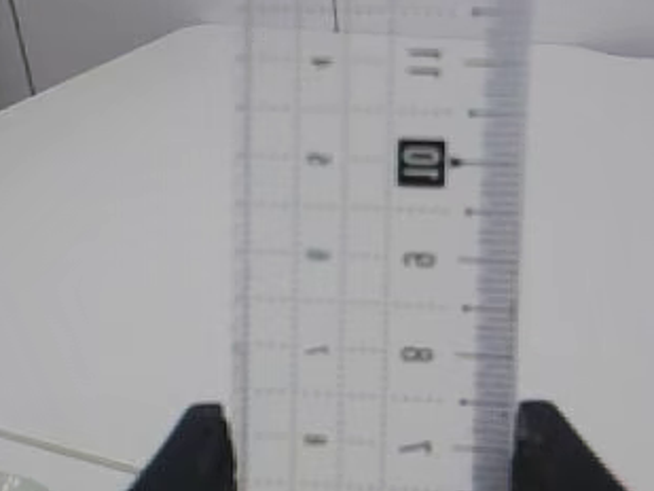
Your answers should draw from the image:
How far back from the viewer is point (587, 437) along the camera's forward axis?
402mm

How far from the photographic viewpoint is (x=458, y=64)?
0.341 ft

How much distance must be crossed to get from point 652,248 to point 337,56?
0.455 metres

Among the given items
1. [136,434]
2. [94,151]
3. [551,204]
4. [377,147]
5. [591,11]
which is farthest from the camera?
[591,11]

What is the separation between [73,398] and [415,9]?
39.4cm

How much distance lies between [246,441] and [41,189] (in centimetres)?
61.1

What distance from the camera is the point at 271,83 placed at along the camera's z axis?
0.107 metres

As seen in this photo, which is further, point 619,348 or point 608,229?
point 608,229

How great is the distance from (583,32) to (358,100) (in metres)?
0.785

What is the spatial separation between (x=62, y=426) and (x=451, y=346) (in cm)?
36.9

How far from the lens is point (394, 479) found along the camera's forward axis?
0.112m

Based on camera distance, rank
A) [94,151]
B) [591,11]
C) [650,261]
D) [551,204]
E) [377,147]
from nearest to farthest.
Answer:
[377,147]
[650,261]
[551,204]
[94,151]
[591,11]

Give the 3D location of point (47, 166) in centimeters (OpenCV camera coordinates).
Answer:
(-19.4, -5.6, 73.4)

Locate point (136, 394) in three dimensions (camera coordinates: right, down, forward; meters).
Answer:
(-0.084, 0.066, 0.465)

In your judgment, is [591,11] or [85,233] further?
[591,11]

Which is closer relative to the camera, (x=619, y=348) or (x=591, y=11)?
(x=619, y=348)

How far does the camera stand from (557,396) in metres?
0.428

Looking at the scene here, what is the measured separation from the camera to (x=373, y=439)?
11.2 centimetres

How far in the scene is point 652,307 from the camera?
0.480 meters

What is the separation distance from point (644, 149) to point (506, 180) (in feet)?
1.876

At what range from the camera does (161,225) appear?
0.622m

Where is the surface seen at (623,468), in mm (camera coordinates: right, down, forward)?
(110, 83, 383)

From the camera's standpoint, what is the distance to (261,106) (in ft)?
0.352
